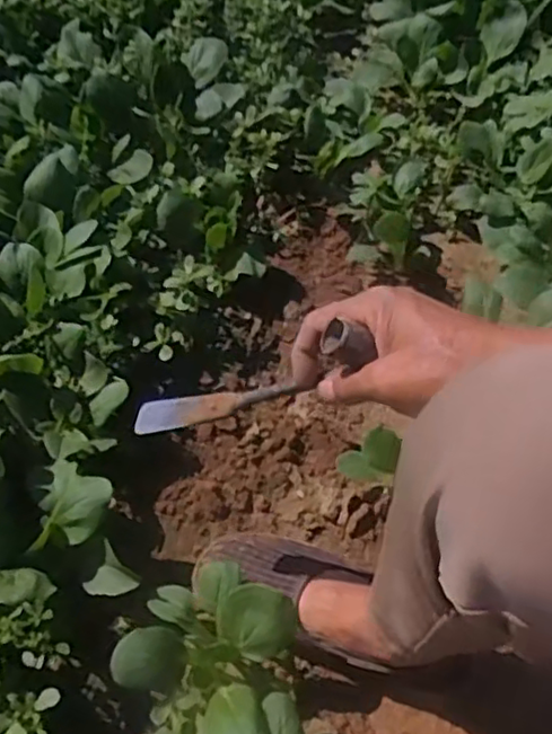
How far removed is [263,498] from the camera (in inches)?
28.73

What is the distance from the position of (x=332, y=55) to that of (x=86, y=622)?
2.844ft

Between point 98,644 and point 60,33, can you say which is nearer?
point 98,644

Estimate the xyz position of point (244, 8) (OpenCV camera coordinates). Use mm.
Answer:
(-47, -526, 1066)

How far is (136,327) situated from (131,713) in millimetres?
374

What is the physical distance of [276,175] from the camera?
0.915m

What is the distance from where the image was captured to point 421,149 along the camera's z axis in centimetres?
102.5

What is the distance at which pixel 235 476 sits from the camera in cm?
73.6

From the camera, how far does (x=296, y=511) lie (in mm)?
716

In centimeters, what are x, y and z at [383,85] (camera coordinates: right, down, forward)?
(15.8, -41.6, 107.6)

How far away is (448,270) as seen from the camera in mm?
922

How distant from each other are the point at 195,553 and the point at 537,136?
68.4 cm

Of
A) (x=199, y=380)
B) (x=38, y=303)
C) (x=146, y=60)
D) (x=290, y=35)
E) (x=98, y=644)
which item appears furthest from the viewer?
(x=290, y=35)

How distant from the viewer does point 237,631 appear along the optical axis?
1.821 feet

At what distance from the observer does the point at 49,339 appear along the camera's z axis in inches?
27.53

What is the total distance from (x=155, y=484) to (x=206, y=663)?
0.207 meters

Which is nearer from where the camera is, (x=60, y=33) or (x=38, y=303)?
(x=38, y=303)

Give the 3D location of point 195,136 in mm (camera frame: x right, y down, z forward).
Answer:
(-101, -290, 914)

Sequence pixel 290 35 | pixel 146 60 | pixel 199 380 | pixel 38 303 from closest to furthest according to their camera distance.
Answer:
pixel 38 303 < pixel 199 380 < pixel 146 60 < pixel 290 35

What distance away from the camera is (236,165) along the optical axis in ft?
2.995

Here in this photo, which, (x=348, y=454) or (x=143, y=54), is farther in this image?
(x=143, y=54)

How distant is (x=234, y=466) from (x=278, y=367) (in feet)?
0.436

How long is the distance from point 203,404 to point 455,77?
761 millimetres
